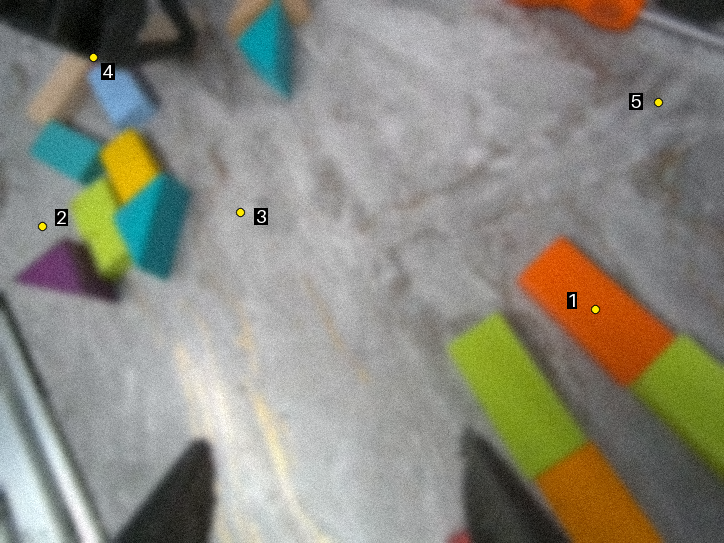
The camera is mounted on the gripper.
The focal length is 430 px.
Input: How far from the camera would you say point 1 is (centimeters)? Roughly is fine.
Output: 21 centimetres
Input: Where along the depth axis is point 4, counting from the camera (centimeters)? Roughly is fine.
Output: 23 centimetres
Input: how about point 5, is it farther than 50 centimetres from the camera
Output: No
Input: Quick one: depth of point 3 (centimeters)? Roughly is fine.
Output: 27 centimetres
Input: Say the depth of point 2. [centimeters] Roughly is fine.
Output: 30 centimetres
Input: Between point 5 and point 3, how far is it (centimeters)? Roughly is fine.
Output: 25 centimetres
